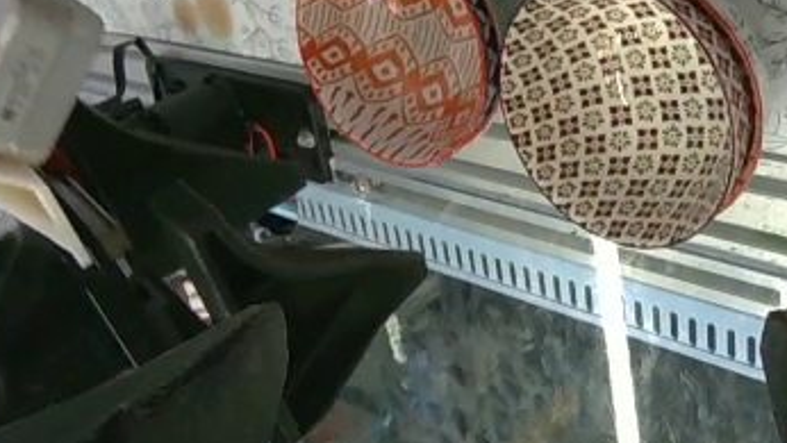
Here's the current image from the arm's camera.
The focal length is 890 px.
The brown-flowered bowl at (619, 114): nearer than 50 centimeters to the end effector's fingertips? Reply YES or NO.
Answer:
YES
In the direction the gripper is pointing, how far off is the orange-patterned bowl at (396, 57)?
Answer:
25.9 centimeters
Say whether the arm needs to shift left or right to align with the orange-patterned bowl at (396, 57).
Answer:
left
